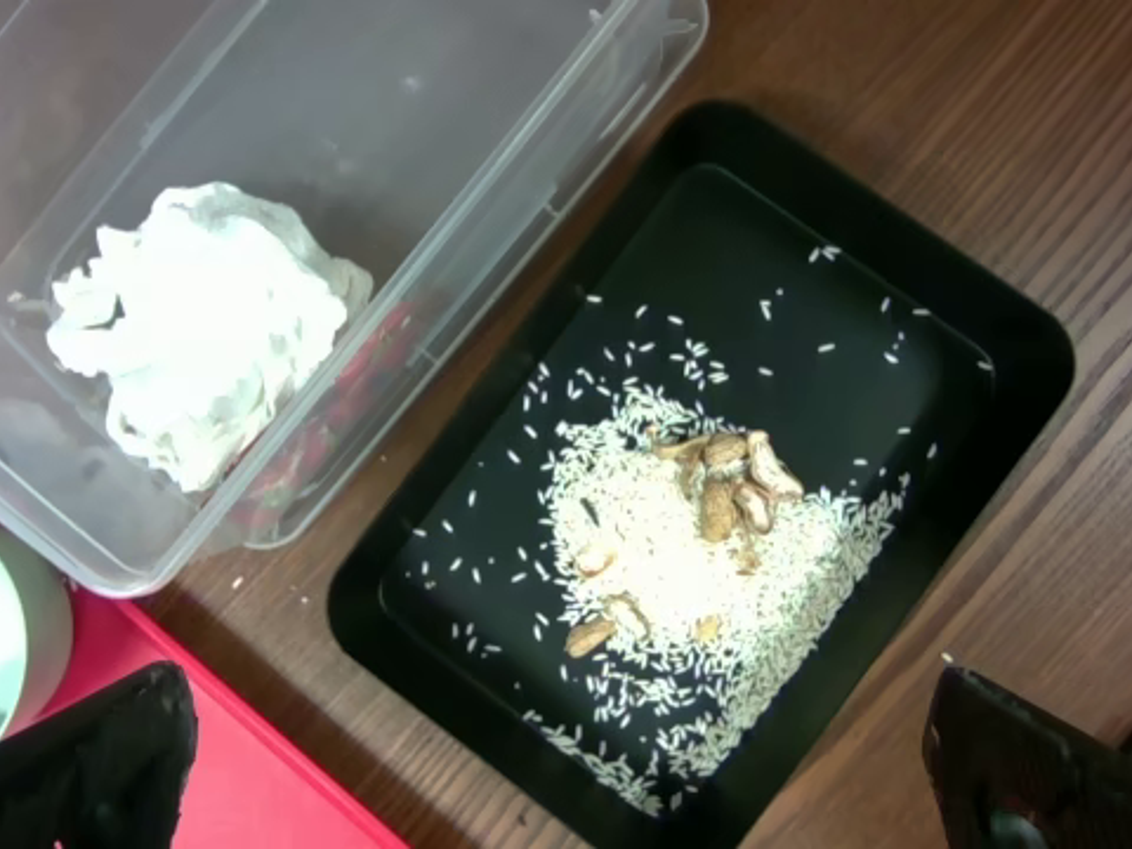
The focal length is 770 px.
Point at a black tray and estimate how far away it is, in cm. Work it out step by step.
Location: (736, 201)
Opposite edges: (493, 766), (905, 217)
Apparent span = √((905 − 493)² + (766 − 217)²) = 686 px
Actual span ≈ 27.2 cm
Depth = focal length × actual span ÷ apparent span = 770 × 27.2 ÷ 686 = 30.5 cm
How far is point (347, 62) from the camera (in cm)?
35.1
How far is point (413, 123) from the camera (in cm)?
34.7
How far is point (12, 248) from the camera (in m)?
0.346
